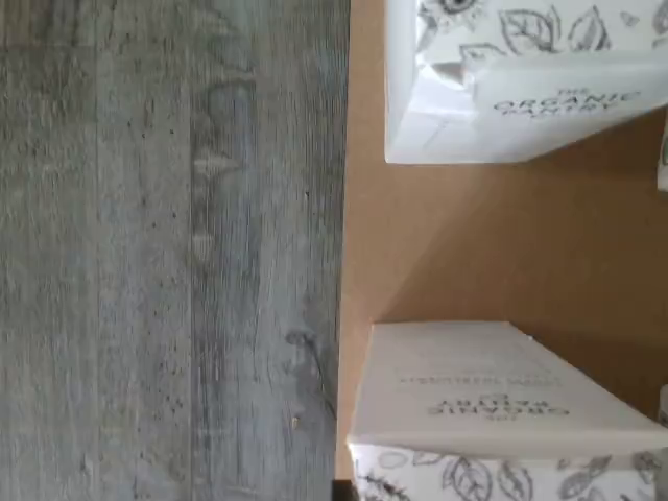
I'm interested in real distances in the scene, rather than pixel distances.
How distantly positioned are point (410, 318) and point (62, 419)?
227 mm

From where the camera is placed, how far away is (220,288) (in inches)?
14.83

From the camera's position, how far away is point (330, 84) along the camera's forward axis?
36.9 centimetres

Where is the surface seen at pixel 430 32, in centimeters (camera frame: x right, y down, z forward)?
(1.6, -4.3, 11.8)

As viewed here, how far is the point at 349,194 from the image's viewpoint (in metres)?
0.302

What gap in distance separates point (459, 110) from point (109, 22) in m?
0.293

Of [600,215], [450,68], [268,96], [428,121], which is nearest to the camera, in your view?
[450,68]

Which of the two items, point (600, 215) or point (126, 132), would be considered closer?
point (600, 215)

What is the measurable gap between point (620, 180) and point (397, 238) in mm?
105

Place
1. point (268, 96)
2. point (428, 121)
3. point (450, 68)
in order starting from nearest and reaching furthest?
1. point (450, 68)
2. point (428, 121)
3. point (268, 96)

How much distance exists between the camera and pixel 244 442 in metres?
0.382

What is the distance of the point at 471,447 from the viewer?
12.2cm

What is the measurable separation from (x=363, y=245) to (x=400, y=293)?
29 millimetres

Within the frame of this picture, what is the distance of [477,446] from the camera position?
122 mm

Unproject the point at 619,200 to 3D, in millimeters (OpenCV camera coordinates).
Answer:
(127, -28, 291)

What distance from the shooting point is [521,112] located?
0.145m

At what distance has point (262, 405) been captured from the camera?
1.250 feet

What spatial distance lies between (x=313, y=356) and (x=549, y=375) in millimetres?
216

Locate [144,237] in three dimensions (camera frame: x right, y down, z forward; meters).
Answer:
(-0.118, -0.015, 0.375)

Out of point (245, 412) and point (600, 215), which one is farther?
point (245, 412)

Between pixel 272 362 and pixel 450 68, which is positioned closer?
pixel 450 68

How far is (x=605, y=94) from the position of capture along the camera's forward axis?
13.2cm

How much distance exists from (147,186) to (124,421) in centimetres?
14.2
